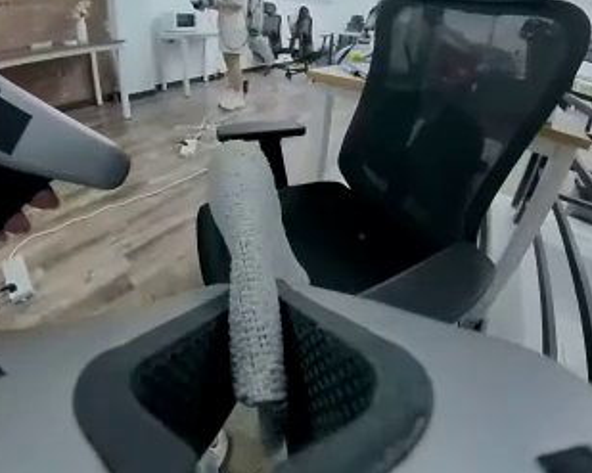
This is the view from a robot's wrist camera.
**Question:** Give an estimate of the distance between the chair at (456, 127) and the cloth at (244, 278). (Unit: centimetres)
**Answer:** Somewhere around 59.5cm.

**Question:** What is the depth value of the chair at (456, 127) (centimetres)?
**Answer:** About 52.5cm.

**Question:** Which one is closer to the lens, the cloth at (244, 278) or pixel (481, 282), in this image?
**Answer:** The cloth at (244, 278) is in front.

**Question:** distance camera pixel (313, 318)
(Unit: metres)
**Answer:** Estimated at 0.083m.

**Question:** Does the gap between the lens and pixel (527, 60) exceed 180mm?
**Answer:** yes

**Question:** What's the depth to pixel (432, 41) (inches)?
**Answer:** I'd estimate 20.6in.

